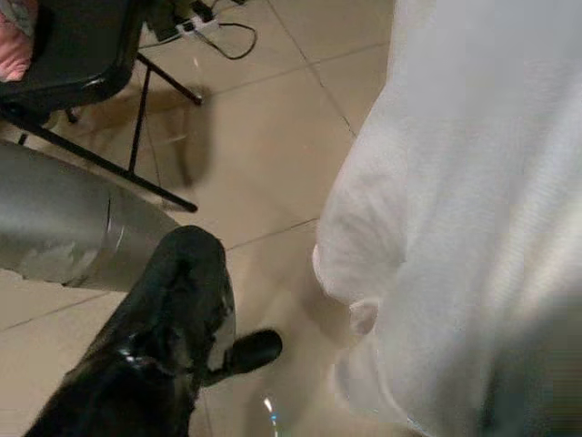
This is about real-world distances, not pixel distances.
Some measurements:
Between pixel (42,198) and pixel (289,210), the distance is 62.3 cm.
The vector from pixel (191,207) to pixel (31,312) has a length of 43.4 cm.
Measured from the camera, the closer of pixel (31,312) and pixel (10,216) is pixel (10,216).
